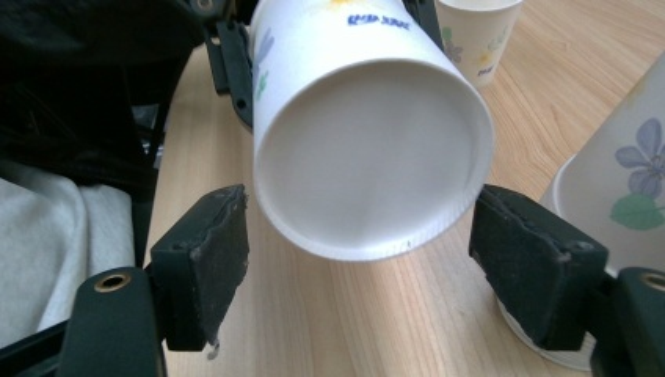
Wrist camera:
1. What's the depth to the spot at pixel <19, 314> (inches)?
8.7 in.
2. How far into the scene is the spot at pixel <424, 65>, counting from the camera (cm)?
7.8 cm.
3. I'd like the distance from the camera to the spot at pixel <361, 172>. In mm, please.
96 mm.
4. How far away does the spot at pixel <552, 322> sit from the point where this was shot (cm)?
6.7 cm.
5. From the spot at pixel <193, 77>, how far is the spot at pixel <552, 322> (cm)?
42.2 cm.
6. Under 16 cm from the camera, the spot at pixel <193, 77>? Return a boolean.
False
